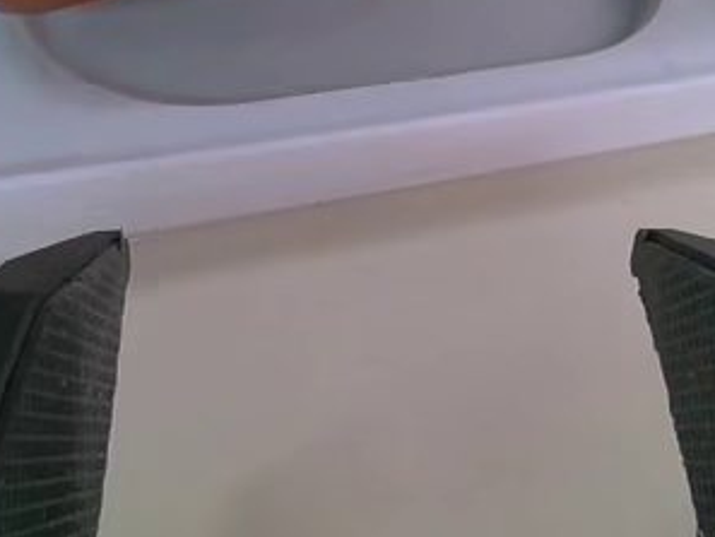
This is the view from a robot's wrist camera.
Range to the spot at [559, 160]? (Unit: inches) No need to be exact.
7 inches.

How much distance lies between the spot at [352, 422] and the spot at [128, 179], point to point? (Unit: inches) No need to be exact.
2 inches.

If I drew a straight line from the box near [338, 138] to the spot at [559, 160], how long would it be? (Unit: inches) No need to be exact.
2 inches.

